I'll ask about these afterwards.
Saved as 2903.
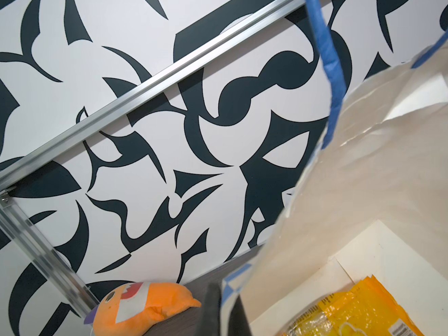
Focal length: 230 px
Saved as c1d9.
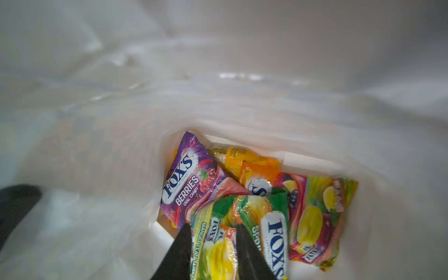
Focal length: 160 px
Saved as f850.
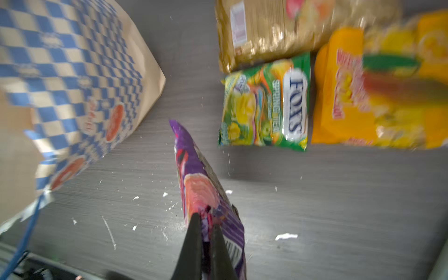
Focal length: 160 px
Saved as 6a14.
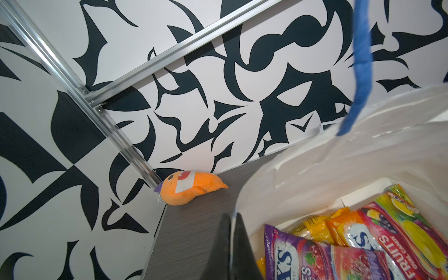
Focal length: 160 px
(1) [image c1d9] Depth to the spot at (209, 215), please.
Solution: Somewhere near 0.206 metres.
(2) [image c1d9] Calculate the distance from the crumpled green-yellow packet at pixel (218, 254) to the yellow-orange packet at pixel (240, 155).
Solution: 0.132 metres
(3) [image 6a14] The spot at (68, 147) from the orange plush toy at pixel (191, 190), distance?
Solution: Roughly 0.341 metres in a straight line.
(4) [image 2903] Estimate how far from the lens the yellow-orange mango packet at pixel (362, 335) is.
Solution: Somewhere near 0.250 metres.
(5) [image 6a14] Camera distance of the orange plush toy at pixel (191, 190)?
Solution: It's 0.497 metres away.
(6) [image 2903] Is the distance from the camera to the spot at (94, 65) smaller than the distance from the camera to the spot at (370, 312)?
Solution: No
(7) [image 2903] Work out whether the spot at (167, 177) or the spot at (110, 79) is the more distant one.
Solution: The spot at (167, 177) is further.
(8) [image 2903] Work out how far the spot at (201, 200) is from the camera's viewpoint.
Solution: It's 0.539 metres away.
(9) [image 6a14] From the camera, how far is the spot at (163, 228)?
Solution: Somewhere near 0.496 metres.
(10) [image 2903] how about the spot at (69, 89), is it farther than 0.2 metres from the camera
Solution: Yes
